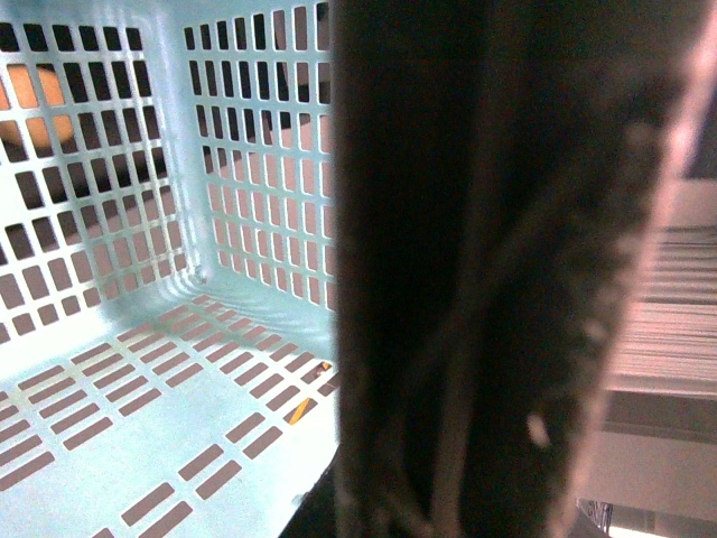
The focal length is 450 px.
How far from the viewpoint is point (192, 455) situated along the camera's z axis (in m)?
0.230

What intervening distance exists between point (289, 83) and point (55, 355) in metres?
0.227

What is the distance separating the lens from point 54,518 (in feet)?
0.653

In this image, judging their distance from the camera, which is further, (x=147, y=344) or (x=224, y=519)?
(x=147, y=344)

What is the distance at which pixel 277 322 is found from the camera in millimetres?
324

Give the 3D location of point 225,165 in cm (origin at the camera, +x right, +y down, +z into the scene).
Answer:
(-9.3, -7.8, 31.5)

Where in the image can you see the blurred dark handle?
[482,280]

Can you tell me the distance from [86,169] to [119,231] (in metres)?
0.069

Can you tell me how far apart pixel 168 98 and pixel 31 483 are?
242 mm

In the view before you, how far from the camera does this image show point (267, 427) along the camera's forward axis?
246 millimetres

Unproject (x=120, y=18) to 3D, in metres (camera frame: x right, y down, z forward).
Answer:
(-0.145, -0.157, 0.271)

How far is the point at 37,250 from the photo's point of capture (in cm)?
26.9

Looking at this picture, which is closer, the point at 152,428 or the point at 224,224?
the point at 152,428

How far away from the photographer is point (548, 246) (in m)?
0.061

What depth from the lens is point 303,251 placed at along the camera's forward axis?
31.8cm

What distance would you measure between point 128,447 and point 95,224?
147mm

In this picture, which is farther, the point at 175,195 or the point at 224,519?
the point at 175,195

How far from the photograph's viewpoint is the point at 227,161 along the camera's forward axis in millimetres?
294
